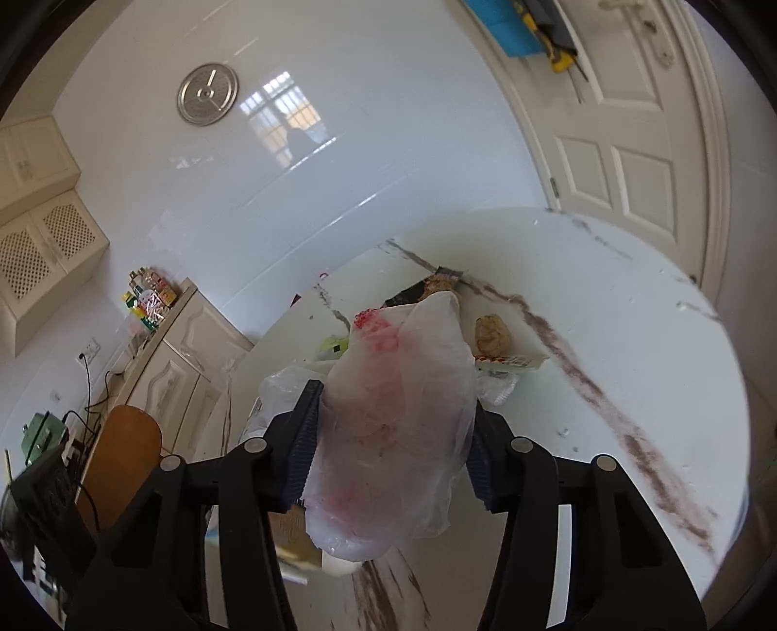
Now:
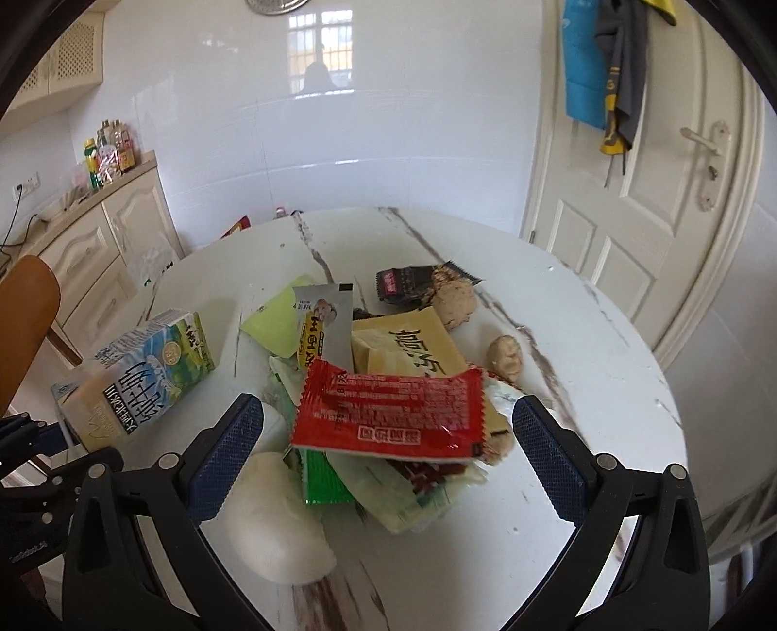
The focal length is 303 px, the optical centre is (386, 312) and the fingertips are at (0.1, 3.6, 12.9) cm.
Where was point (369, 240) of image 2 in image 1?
[376, 280]
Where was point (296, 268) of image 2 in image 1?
[325, 332]
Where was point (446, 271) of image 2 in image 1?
[436, 278]
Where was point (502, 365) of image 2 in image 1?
[483, 346]
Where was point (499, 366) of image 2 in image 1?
[481, 347]
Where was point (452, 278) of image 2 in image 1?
[440, 283]
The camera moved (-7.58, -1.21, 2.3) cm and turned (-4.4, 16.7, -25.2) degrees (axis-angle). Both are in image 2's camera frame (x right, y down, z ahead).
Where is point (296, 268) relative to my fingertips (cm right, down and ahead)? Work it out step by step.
In image 1: (325, 332)
Lens distortion: small
Corrected for the turn = (325, 332) rotated by (4.4, -16.7, 25.2) degrees = (229, 258)
Disparity in x = 229 - 296 = -67 px
Pixels from centre = 229 - 386 = -157 px
Depth = (focal length × move right - pixels from centre × move ahead) / disparity = (303 × (-7.58) - (-157) × 2.3) / (-67) = (-2296.74 - (-361.1)) / (-67) = -1935.64 / (-67) = 28.9 cm
Right of the camera ≈ -8.9 cm
Down from the camera ≈ -4.4 cm
From the fingertips = (right, down, depth) - fingertips = (-8.9, -4.4, 28.9) - (0.1, 3.6, 12.9) = (-9.0, -8.0, 16.0) cm
Would closing now pinch that exact spot? no
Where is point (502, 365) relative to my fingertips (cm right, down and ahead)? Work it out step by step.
In image 1: (483, 346)
Lens distortion: small
Corrected for the turn = (483, 346) rotated by (4.4, -16.7, 25.2) degrees = (376, 340)
Disparity in x = 376 - 502 = -126 px
Pixels from centre = 376 - 386 = -10 px
Depth = (focal length × move right - pixels from centre × move ahead) / disparity = (303 × (-7.58) - (-10) × 2.3) / (-126) = (-2296.74 - (-23)) / (-126) = -2273.74 / (-126) = 18.0 cm
Right of the camera ≈ 7.4 cm
Down from the camera ≈ 3.4 cm
From the fingertips = (right, down, depth) - fingertips = (7.4, 3.4, 18.0) - (0.1, 3.6, 12.9) = (7.3, -0.2, 5.1) cm
Would closing now pinch that exact spot? no
